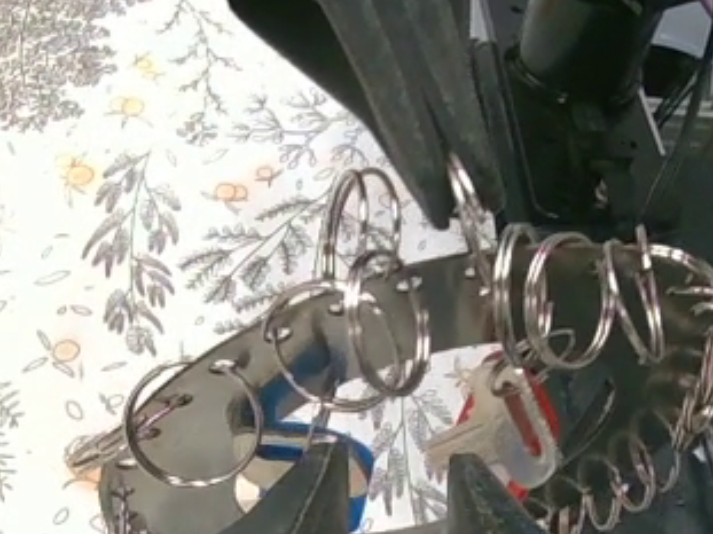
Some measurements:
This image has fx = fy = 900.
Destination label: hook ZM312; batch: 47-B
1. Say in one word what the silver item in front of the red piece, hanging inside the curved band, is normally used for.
unlocking
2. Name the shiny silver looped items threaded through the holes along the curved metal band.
metal rings
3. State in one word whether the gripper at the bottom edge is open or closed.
open
4. So is the spot at <510, 425> further from the camera than 8.9 in, would you say? (yes/no)
No.
5. Which is nearer to us in this shot, pixel <551, 90> or pixel <698, 457>? Reply in plain English.
In the depth comparison of pixel <551, 90> and pixel <698, 457>, the closer one is pixel <698, 457>.
6. Pixel <429, 143> is how far from the camera? Reply in plain English.
The distance between the lens and pixel <429, 143> is 5.2 in.
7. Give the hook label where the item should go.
ZM312
